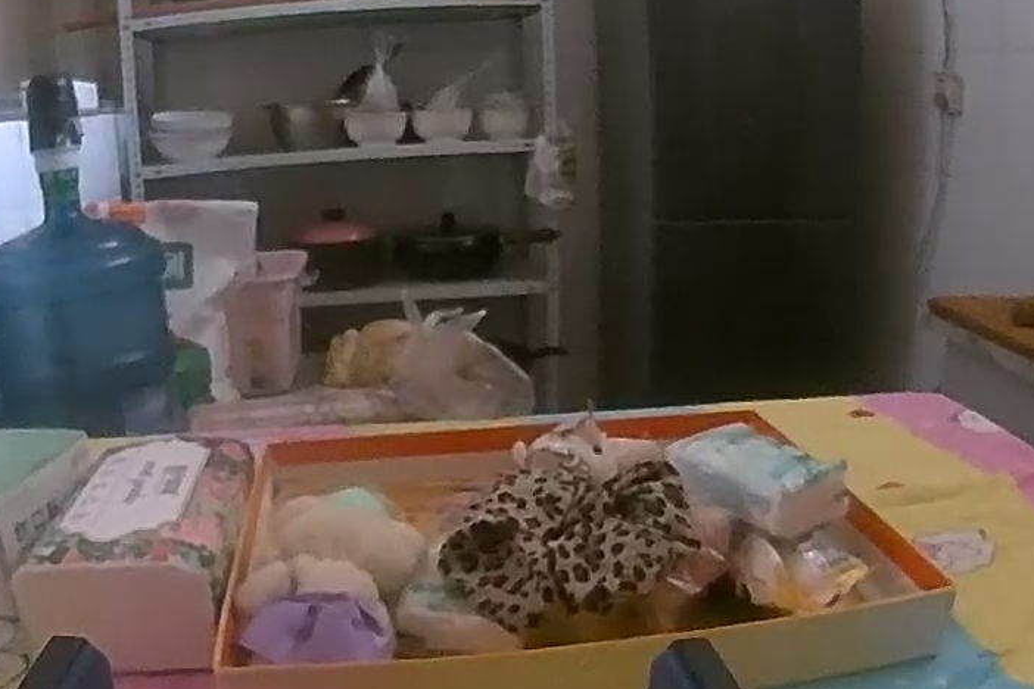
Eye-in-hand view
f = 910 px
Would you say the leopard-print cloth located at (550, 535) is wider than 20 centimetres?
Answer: Nope
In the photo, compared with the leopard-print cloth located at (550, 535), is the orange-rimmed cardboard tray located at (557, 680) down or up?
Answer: Down
